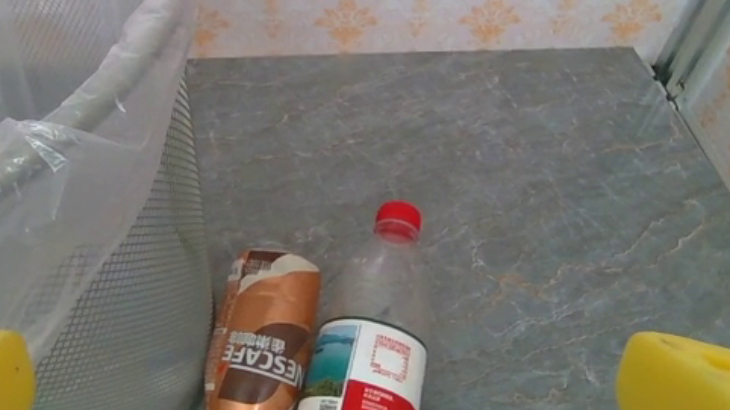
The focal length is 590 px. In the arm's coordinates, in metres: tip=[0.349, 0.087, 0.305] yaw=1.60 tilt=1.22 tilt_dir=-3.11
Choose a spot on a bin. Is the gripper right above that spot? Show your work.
Bin: at (59, 127)
Where the gripper would land: below the image
Gap right in the image ≈ -0.066 m
Gap up in the image ≈ 0.065 m
Image right, in the arm's axes = (cos(yaw), sin(yaw)) = (cos(1.60), sin(1.60)) = (-0.029, 1.000)
Image up, in the arm's axes = (-sin(yaw), cos(yaw)) = (-1.000, -0.029)
Move = gap right · image right + gap up · image up = -0.066 · (-0.029, 1.000) + 0.065 · (-1.000, -0.029) = (-0.063, -0.068) m
New position = tip + move = (0.349, 0.087) + (-0.063, -0.068) = (0.286, 0.019) m
Length of the move = √((-0.063)² + (-0.068)²) = 0.093 m
Lined up (within 0.02 m)? 0.093 ≥ 0.02, so no
